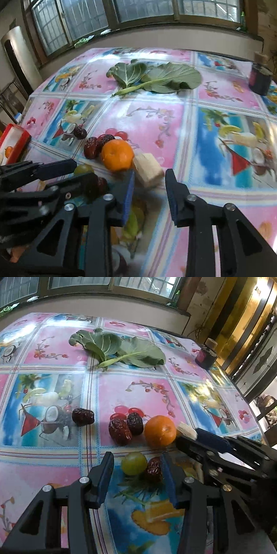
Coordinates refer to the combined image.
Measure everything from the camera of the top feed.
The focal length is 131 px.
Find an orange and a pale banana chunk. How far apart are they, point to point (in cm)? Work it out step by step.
Orange: pixel (117, 155), depth ≈ 12.3 cm
Pale banana chunk: pixel (149, 169), depth ≈ 11.7 cm
Difference across the image ≈ 3.2 cm
Depth difference = 12.3 − 11.7 = 0.6 cm
Straight-line distance = √(difference across the image² + depth difference²) = √(3.2² + 0.6²) = 3.3 cm
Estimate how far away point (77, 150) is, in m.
0.175
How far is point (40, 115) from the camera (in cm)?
26.0
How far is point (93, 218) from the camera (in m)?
0.057
